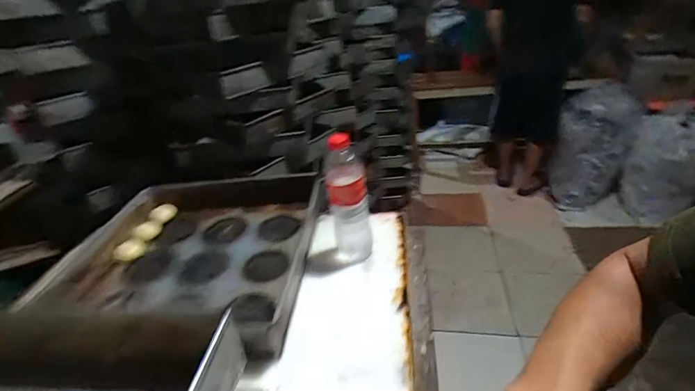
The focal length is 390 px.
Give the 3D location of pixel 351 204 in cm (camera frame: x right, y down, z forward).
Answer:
(0.6, 1.4, 65.0)

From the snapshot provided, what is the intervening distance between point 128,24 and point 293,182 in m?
0.647

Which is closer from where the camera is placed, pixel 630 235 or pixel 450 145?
pixel 630 235

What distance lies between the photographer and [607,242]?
76.95 inches

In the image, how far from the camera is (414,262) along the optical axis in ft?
2.306

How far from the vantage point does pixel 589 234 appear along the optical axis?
2027 mm

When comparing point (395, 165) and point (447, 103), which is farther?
point (447, 103)

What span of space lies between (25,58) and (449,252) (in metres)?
1.827

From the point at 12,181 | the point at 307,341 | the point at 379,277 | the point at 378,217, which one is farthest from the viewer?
the point at 12,181

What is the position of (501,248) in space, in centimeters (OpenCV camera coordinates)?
(81.8, 27.9, 209.8)

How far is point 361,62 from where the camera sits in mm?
1790

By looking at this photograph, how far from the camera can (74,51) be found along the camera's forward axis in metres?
1.060

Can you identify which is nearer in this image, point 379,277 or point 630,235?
point 379,277

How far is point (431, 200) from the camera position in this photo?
2.381 metres

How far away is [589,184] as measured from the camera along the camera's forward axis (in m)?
2.132

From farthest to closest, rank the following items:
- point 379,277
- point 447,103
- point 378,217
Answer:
point 447,103 → point 378,217 → point 379,277

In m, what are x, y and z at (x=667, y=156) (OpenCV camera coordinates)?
(1.551, -0.187, 1.914)

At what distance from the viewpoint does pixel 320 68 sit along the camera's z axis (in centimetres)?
138.3

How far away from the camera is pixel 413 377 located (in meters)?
0.499

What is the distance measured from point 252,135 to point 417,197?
1.404m

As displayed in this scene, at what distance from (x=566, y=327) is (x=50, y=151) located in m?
1.688

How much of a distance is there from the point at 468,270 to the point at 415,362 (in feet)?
4.840

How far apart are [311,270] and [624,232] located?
1961 millimetres
